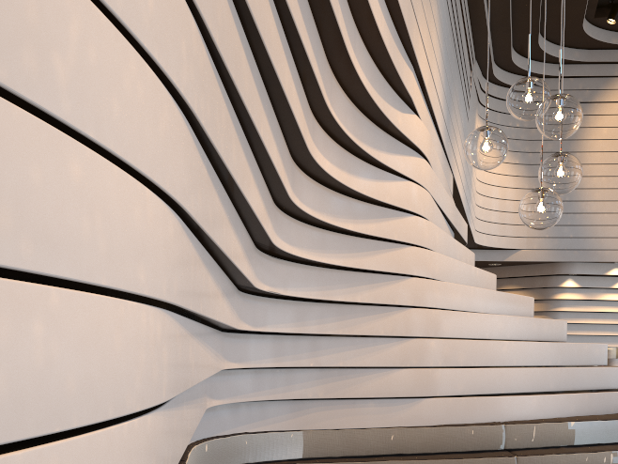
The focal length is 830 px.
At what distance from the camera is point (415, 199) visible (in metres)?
4.99

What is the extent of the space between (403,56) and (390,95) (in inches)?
7.5

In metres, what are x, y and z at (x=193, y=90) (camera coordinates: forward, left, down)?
(1.59, 0.21, -0.26)

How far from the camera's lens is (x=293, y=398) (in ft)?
14.7

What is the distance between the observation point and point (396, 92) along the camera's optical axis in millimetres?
4560

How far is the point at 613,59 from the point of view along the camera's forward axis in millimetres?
12999

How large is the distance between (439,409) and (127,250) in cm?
414

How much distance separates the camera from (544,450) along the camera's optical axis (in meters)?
5.31

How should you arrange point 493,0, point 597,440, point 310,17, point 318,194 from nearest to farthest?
point 310,17, point 318,194, point 597,440, point 493,0

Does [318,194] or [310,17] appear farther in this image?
[318,194]

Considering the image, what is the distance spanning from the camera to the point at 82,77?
1025 millimetres

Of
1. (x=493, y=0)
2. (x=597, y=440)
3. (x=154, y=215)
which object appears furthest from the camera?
(x=493, y=0)

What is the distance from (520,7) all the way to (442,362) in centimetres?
707

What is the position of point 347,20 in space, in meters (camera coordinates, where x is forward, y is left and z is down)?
(3.36, -0.14, -0.79)

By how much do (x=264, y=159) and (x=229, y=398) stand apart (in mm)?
1638

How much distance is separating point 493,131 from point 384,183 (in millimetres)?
1348

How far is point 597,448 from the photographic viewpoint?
5.49 metres

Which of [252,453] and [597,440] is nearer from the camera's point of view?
[252,453]

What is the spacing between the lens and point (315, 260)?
4196mm

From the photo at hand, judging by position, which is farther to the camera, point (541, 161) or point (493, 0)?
point (493, 0)

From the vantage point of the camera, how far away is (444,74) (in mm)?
6374

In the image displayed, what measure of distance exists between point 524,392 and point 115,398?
4.97 metres

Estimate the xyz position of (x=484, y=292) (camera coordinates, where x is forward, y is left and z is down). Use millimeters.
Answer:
(5839, -1203, 424)
